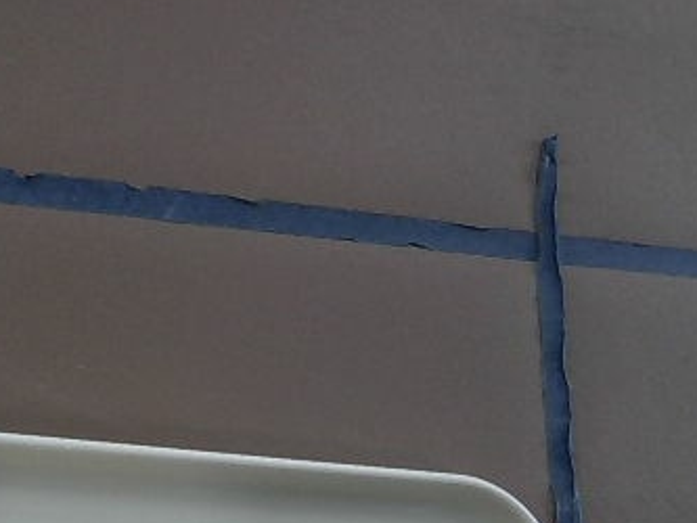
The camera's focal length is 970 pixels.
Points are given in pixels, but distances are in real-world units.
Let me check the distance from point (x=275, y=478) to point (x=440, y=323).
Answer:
7.4 cm
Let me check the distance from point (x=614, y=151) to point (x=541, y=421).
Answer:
10.1 cm
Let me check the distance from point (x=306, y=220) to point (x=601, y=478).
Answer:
12.3 cm
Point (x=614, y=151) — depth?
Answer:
34.6 cm
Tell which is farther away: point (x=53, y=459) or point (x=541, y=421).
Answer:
point (x=541, y=421)
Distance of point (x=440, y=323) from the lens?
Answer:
30.1 cm
